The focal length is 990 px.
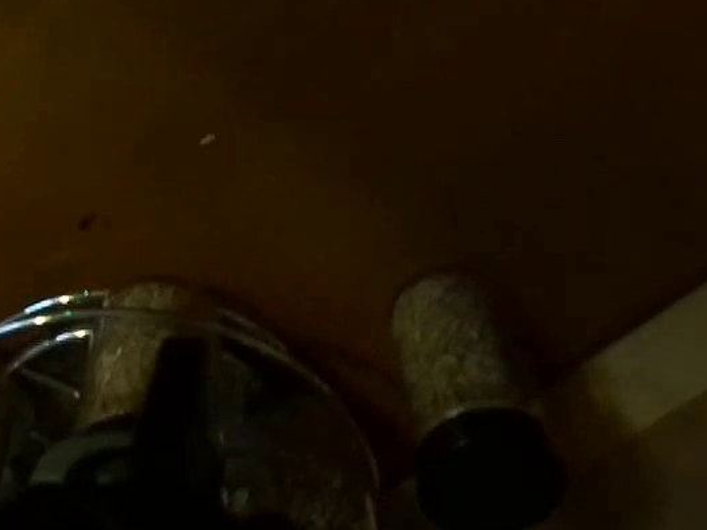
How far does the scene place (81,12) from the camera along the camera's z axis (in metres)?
0.30

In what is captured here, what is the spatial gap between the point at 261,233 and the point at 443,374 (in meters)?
0.08

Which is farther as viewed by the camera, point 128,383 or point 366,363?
point 366,363

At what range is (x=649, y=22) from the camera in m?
0.32

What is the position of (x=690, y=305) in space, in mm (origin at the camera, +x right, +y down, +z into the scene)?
(122, 15, 369)

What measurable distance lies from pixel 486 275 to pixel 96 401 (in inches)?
5.92

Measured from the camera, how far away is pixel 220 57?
0.31 metres

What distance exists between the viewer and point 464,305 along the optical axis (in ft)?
1.14

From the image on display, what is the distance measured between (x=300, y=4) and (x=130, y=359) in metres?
0.12

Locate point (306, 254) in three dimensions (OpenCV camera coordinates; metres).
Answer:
(-0.017, -0.004, 0.355)

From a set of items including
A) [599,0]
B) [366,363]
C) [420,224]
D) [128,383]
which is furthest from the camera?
[366,363]

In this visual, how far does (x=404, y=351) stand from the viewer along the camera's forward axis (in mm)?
349

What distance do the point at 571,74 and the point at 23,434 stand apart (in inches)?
8.81

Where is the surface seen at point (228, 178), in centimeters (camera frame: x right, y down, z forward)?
(-4.3, -3.0, 33.6)

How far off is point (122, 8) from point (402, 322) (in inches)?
5.68

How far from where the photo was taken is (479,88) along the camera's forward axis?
1.069 ft

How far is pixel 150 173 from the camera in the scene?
33.3cm

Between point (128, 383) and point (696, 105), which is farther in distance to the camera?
point (696, 105)

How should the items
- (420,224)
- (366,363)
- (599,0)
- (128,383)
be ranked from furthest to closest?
(366,363), (420,224), (599,0), (128,383)

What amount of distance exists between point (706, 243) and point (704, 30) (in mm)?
81

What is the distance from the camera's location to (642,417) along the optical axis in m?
0.35

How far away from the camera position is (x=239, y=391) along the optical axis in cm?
33.5
